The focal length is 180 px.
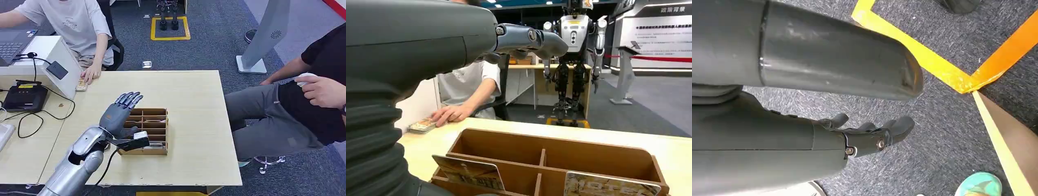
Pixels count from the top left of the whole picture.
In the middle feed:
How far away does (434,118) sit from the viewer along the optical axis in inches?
20.74

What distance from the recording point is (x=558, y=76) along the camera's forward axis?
71.26 inches

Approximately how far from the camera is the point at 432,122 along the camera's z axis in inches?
20.74
